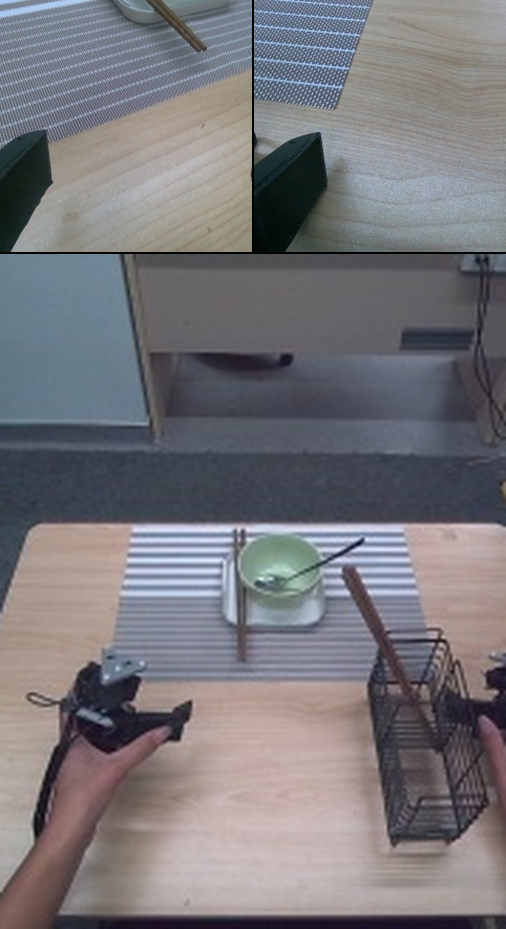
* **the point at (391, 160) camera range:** 10.2 cm
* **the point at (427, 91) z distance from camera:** 11.5 cm
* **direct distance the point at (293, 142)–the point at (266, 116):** 4.9 cm
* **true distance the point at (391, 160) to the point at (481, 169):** 3.9 cm
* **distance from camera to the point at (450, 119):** 10.7 cm
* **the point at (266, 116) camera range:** 12.2 cm
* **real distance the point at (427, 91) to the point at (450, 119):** 1.9 cm
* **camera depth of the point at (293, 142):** 8.2 cm
